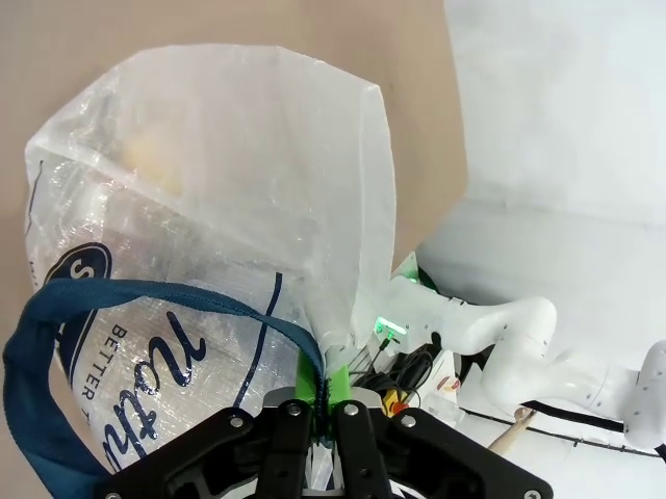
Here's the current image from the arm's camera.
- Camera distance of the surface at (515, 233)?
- 107.4 cm.
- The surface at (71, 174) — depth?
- 18.5 cm.
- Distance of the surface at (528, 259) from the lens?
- 109.1 cm.
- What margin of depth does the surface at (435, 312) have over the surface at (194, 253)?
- 57.0 cm.
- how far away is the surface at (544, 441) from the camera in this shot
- 124.4 cm.
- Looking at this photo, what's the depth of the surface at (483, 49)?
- 81.0 cm.
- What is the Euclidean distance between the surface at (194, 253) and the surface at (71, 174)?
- 10.0 cm.
